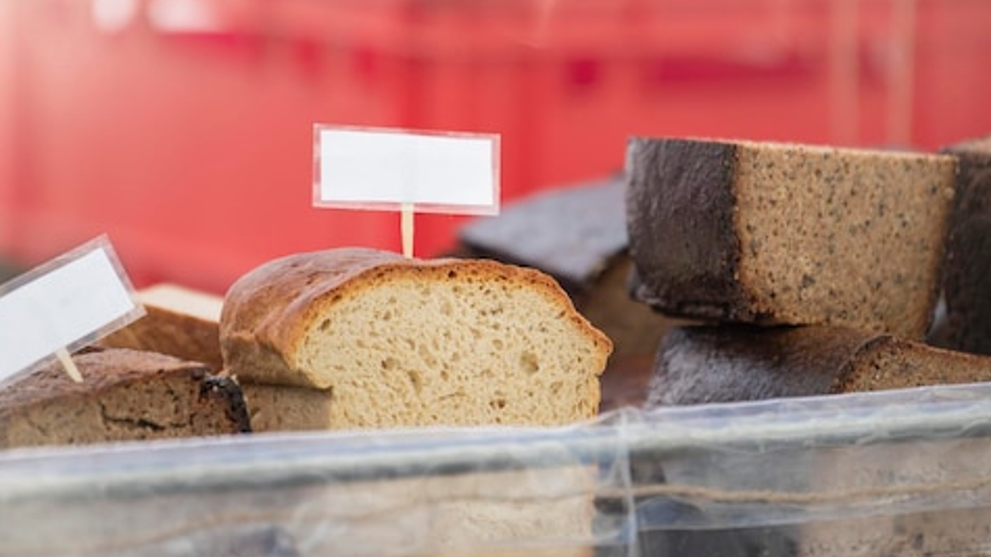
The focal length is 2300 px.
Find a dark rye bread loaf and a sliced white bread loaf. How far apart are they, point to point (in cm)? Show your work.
Dark rye bread loaf: at (806, 364), depth ≈ 104.7 cm
Sliced white bread loaf: at (414, 341), depth ≈ 98.3 cm
Offset across the image ≈ 17.5 cm
Depth offset = 104.7 - 98.3 = 6.4 cm
Straight-line distance = sqrt(offset across the image^2 + depth offset^2) = sqrt(17.5^2 + 6.4^2) = 18.6 cm
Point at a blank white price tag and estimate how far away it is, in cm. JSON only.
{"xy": [44, 313], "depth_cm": 92.0}
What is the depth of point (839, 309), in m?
1.092
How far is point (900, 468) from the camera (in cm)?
89.5
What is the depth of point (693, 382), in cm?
110.6
